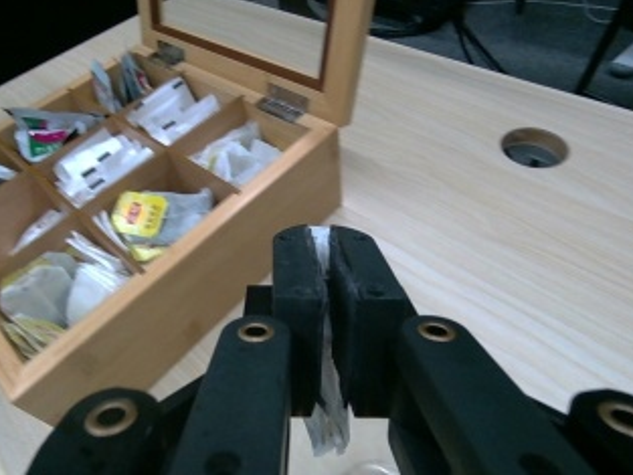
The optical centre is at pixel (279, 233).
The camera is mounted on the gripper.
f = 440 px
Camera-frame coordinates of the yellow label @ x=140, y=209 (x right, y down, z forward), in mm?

(-86, -15, 272)

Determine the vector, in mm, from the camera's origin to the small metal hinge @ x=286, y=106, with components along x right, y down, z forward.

(5, -88, 302)

